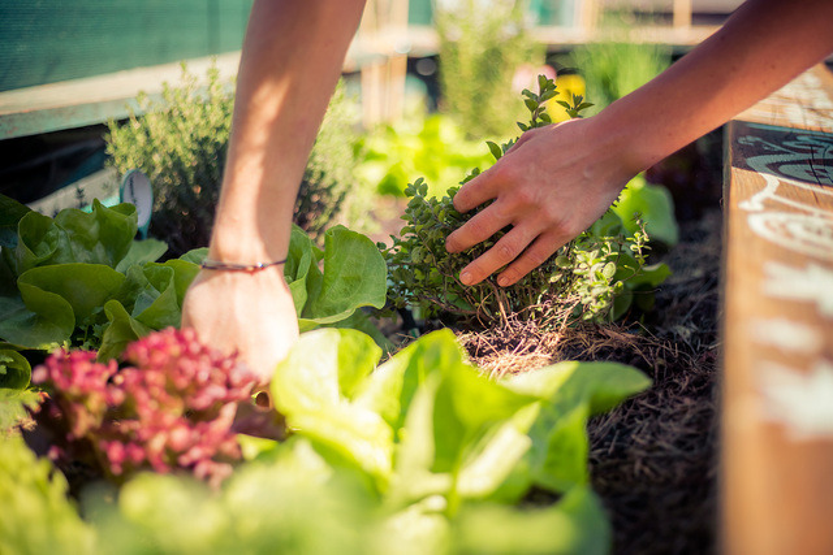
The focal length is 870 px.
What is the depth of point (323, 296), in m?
0.762
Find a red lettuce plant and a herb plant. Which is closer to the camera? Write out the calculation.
Red lettuce plant: pixel (150, 406), depth: about 51.1 cm
Herb plant: pixel (536, 291), depth: about 72.5 cm
Compare the depths: 51.1 < 72.5
Answer: red lettuce plant
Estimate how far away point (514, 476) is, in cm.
50.6
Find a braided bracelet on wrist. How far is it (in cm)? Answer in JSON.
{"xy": [237, 267], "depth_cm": 60.1}
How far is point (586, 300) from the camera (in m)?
0.726
